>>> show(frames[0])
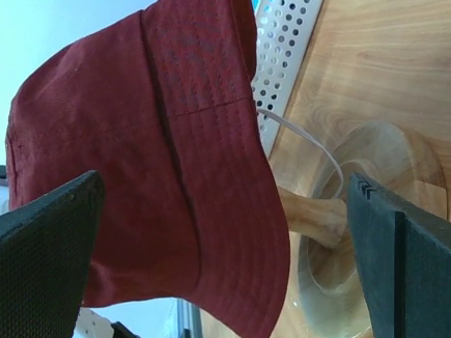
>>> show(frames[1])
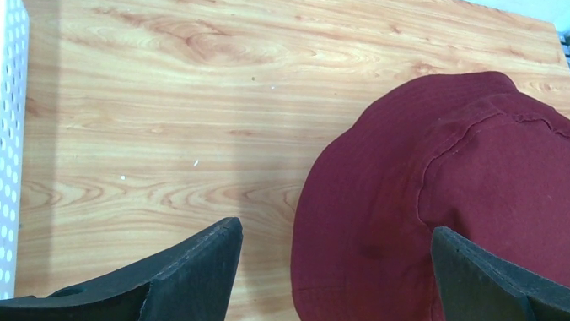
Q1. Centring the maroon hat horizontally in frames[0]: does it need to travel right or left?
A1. right

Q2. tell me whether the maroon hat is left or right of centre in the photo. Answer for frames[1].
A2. right

